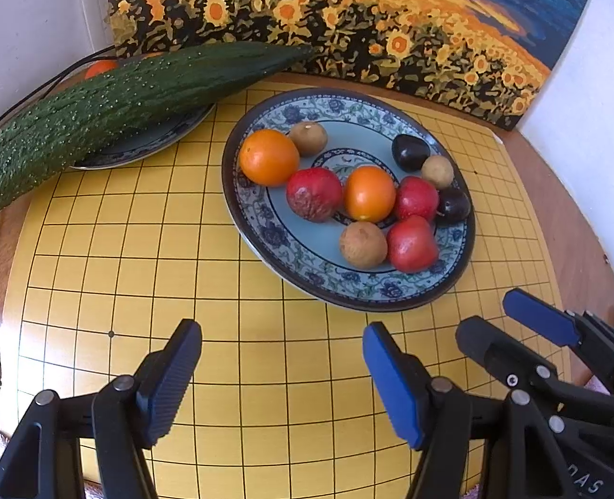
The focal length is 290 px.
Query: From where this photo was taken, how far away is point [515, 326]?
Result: The depth is 18.1 cm.
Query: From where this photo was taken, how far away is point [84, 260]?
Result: The depth is 13.6 cm.
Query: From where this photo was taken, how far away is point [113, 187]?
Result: The depth is 15.9 cm.
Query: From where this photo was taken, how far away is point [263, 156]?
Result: The depth is 14.9 cm.
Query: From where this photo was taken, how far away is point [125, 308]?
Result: The depth is 13.3 cm.
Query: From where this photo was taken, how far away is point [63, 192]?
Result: The depth is 14.9 cm.
